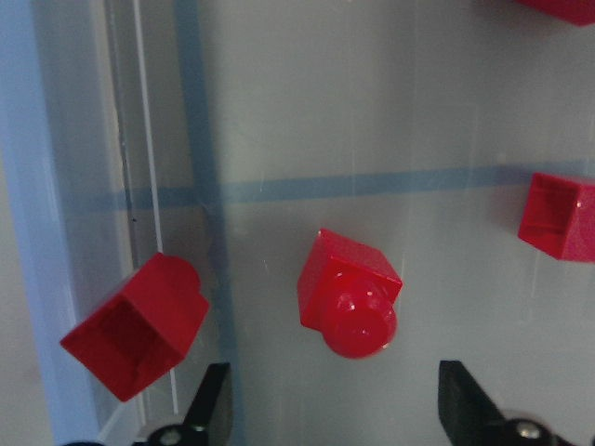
The red block at column 141, row 334: nearer than 100 mm to the end effector's fingertips? yes
